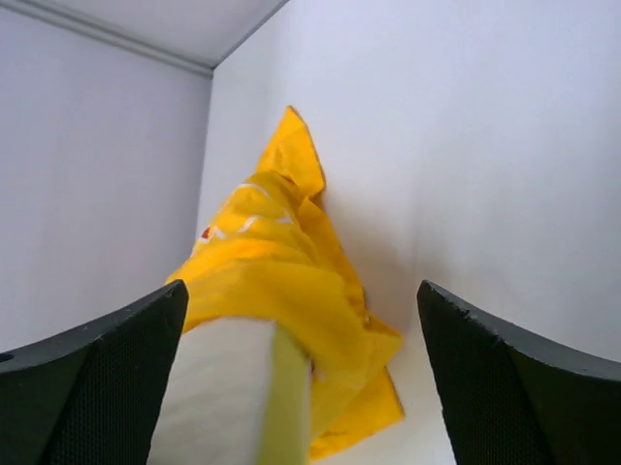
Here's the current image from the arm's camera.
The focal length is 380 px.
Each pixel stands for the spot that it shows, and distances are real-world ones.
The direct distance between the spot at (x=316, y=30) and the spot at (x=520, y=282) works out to 0.398 metres.
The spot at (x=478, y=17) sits 0.290 metres from the camera.
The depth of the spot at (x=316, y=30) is 0.479 metres.
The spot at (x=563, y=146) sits 0.230 metres from the camera.
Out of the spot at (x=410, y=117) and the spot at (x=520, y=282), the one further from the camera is the spot at (x=410, y=117).
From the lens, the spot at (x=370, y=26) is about 0.395 metres away.
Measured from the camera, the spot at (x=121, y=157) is 0.783 metres away.
